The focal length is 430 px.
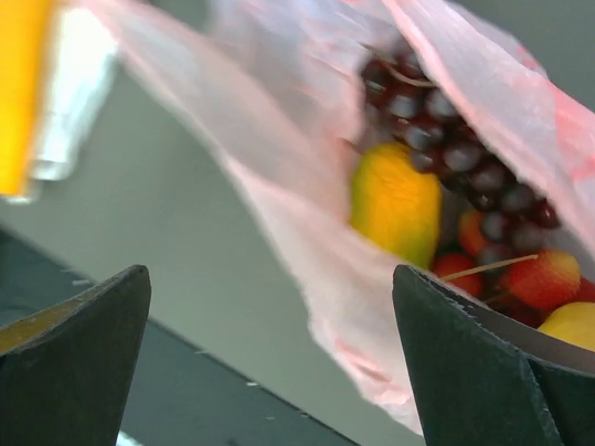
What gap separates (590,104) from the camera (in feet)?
1.003

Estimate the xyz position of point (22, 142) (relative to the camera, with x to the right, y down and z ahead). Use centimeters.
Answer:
(-23.7, -6.9, 35.9)

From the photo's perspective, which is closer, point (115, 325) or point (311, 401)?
point (115, 325)

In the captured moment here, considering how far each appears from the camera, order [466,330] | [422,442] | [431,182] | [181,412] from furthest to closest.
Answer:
[181,412]
[422,442]
[431,182]
[466,330]

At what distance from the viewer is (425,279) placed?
0.126 metres

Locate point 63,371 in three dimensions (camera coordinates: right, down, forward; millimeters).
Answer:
(-48, 30, 87)

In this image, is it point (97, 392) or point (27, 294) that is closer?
point (97, 392)

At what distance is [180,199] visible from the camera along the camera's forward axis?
1.235 feet

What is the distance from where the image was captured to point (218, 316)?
0.381 metres

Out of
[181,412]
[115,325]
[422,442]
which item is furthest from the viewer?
[181,412]

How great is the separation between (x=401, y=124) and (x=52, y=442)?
0.223 metres

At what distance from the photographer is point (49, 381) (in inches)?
3.19

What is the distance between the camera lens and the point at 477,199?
0.256 meters

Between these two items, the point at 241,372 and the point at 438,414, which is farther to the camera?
the point at 241,372

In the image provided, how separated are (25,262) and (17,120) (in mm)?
143

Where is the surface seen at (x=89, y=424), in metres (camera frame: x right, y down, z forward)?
(-0.049, 0.047, 0.100)

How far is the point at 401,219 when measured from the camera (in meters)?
0.250

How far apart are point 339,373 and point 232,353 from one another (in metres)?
0.095

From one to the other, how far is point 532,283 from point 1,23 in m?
0.431

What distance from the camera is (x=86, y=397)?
0.097 m

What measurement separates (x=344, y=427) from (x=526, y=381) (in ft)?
1.081

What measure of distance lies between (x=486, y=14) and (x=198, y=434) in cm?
41.9

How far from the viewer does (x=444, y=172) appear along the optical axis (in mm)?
250
